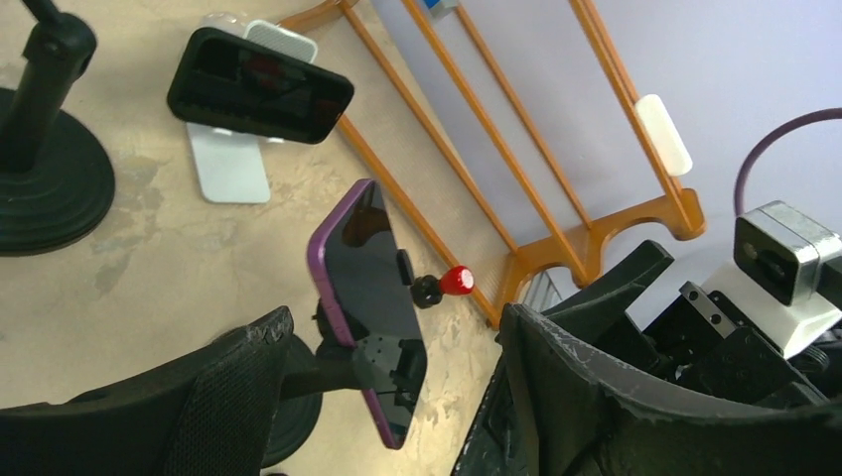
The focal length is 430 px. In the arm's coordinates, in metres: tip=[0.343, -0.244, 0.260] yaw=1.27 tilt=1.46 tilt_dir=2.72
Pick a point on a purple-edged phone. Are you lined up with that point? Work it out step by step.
Purple-edged phone: at (357, 262)
Where the gripper would land if it went straight down: (153, 411)
Error right in the image ≈ 0.007 m
Error up in the image ≈ 0.040 m
Image right, in the arm's axes = (cos(yaw), sin(yaw)) = (cos(1.27), sin(1.27)) = (0.296, 0.955)
Image up, in the arm's axes = (-sin(yaw), cos(yaw)) = (-0.955, 0.296)
Move = error right · image right + error up · image up = 0.007 · (0.296, 0.955) + 0.040 · (-0.955, 0.296) = (-0.036, 0.019) m
New position = tip + move = (0.343, -0.244) + (-0.036, 0.019) = (0.307, -0.225) m
Distance to move = √((-0.036)² + 0.019²) = 0.041 m
Lined up (within 0.02 m)? 0.041 ≥ 0.02, so no
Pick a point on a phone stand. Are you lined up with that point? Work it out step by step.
Phone stand: at (57, 173)
Where the gripper would land if it went straight down: (153, 411)
Error right in the image ≈ -0.110 m
Error up in the image ≈ 0.128 m
Image right, in the arm's axes = (cos(yaw), sin(yaw)) = (cos(1.27), sin(1.27)) = (0.296, 0.955)
Image up, in the arm's axes = (-sin(yaw), cos(yaw)) = (-0.955, 0.296)
Move = error right · image right + error up · image up = -0.110 · (0.296, 0.955) + 0.128 · (-0.955, 0.296) = (-0.155, -0.067) m
New position = tip + move = (0.343, -0.244) + (-0.155, -0.067) = (0.188, -0.311) m
Distance to move = √((-0.155)² + (-0.067)²) = 0.169 m
Lined up (within 0.02 m)? 0.169 ≥ 0.02, so no
